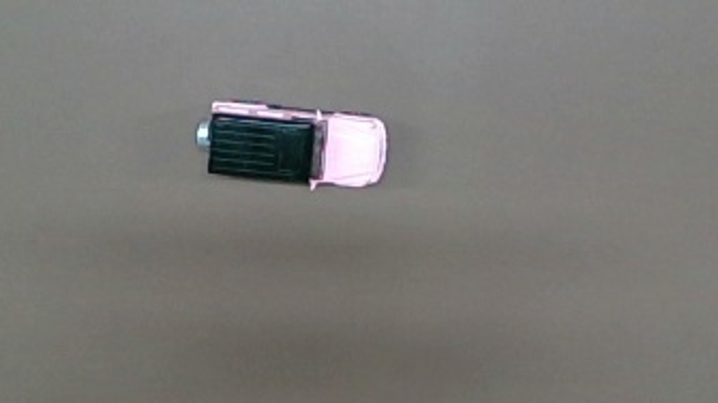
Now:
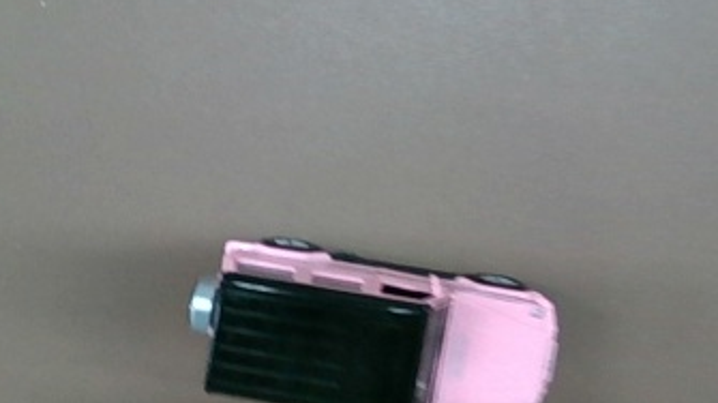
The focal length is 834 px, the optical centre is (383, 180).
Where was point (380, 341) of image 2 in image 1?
[292, 143]
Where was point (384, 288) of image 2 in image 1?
[293, 117]
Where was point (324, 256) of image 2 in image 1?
[263, 106]
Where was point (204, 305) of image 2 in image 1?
[204, 132]
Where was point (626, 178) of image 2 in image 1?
[420, 56]
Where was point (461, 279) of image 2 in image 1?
[334, 113]
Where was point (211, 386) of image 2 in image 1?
[211, 170]
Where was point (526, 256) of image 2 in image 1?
[371, 101]
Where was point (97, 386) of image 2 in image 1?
[150, 186]
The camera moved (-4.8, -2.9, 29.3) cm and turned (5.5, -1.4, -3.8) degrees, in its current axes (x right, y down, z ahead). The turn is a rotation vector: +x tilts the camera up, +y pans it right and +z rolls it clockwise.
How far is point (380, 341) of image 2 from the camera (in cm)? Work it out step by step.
Same point in image 1: (292, 143)
Lens distortion: small
With the camera's turn undone = (292, 143) rotated by (-5.5, 1.4, 3.8) degrees = (313, 218)
Parallax in y = 218 - 341 = -123 px
Pixels from centre = 218 - 180 = 38 px
Depth = (focal length * move down - pixels from centre * move ahead) / parallax = (834 * (-2.9) - 38 * 29.3) / (-123) = (-2418.6 - 1113.4) / (-123) = -3532 / (-123) = 28.7 cm
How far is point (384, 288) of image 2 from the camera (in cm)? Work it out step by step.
Same point in image 1: (293, 117)
Lens distortion: small
With the camera's turn undone = (293, 117) rotated by (-5.5, 1.4, 3.8) degrees = (315, 192)
Parallax in y = 192 - 288 = -96 px
Pixels from centre = 192 - 180 = 12 px
Depth = (focal length * move down - pixels from centre * move ahead) / parallax = (834 * (-2.9) - 12 * 29.3) / (-96) = (-2418.6 - 351.6) / (-96) = -2770.2 / (-96) = 28.9 cm
